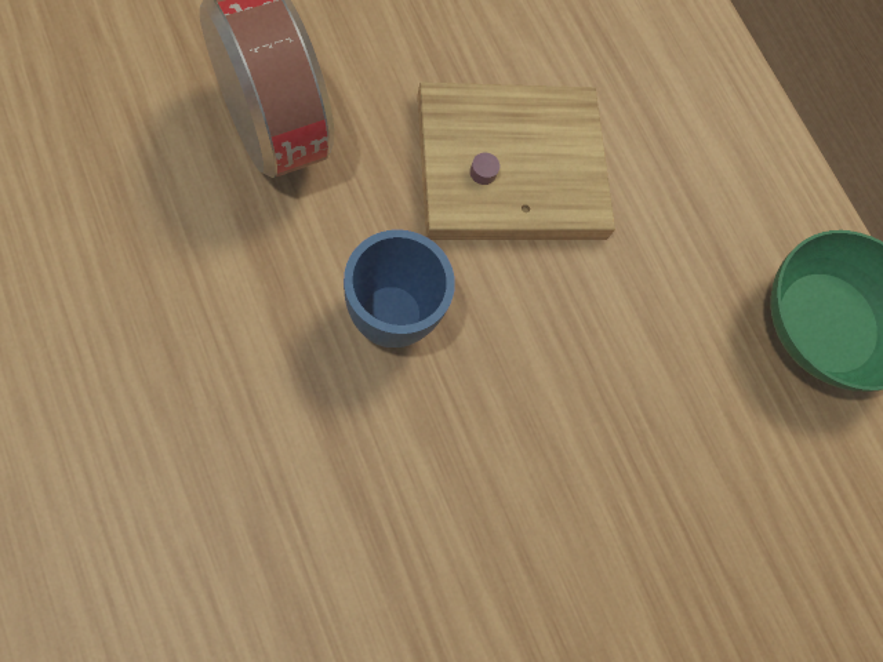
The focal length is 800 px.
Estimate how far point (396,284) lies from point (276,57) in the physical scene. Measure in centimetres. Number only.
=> 12
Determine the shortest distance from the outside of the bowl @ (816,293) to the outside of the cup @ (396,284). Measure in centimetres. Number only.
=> 16
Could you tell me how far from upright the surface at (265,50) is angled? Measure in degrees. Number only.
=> 74
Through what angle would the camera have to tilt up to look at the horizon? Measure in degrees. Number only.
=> 71
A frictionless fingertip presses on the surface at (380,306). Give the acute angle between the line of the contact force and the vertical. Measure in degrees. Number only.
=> 0
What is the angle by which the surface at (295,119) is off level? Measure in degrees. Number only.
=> 59
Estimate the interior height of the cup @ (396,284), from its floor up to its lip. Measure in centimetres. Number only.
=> 4
